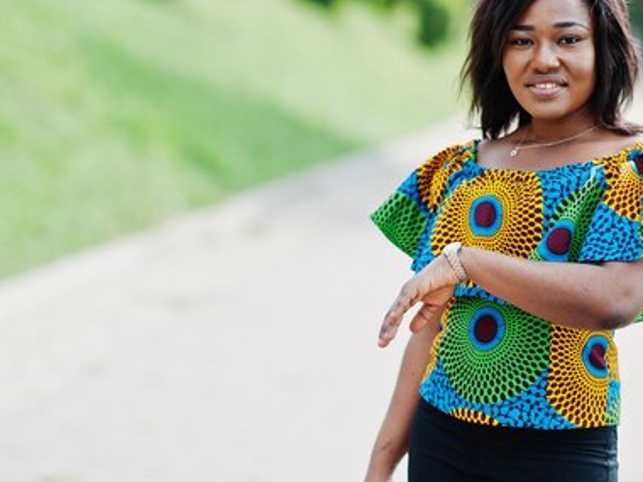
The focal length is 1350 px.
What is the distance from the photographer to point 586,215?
2.34 metres

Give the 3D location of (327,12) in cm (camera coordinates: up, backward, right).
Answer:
(464, -2730, 12)

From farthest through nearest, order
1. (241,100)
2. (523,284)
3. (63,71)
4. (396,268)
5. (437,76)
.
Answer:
(437,76)
(241,100)
(63,71)
(396,268)
(523,284)

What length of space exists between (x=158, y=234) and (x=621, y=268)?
835cm

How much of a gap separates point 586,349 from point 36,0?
41.2ft

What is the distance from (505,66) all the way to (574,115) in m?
0.16

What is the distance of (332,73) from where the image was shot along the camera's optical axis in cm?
2260

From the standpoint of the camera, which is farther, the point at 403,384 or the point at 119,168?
the point at 119,168

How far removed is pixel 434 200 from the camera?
265 centimetres

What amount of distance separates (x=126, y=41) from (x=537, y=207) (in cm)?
1322

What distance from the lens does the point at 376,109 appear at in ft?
74.6

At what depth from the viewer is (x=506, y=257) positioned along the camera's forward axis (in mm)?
2234

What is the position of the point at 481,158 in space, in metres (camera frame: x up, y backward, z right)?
(0.16, -2.55, 0.30)

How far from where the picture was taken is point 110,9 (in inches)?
633

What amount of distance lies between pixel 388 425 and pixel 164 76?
1267 centimetres

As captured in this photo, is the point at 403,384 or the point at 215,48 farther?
the point at 215,48

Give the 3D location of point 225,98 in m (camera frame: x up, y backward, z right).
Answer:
(1.68, -15.94, -1.13)

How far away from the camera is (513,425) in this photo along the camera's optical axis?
7.58ft

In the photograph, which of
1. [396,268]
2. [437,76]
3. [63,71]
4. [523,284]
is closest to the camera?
[523,284]

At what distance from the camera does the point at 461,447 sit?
2.38 m

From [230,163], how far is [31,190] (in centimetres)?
387

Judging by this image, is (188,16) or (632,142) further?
(188,16)

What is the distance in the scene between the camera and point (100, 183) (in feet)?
36.1
